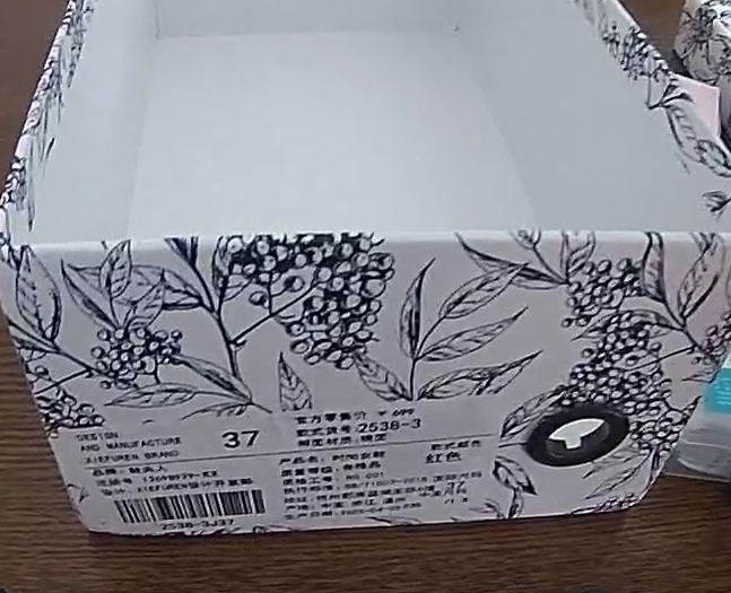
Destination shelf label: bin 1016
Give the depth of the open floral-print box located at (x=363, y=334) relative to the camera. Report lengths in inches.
6.2 in or so.
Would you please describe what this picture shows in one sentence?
An empty, open white shoe box with a black botanical print and a printed label on its front sits on a brown wood-grain surface, with a few other items partly visible at the right edge.
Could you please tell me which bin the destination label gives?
Bin 1016
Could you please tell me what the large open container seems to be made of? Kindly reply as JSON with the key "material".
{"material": "cardboard"}
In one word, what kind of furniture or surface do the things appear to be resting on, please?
Table
